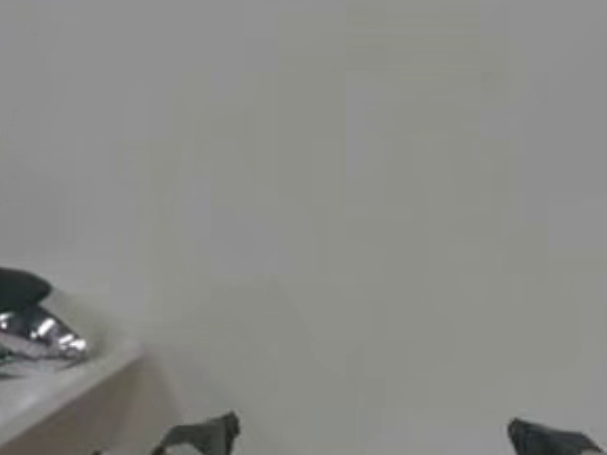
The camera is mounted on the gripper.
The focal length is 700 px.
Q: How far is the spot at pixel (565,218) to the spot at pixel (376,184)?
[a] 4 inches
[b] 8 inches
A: [b]
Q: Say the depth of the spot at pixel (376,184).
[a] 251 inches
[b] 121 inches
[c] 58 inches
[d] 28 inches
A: [d]
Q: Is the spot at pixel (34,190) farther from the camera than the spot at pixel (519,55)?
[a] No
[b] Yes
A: [b]
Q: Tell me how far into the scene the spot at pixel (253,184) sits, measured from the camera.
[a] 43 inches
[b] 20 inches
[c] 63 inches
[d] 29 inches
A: [d]
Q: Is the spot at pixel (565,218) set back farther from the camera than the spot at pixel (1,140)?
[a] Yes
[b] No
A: [b]
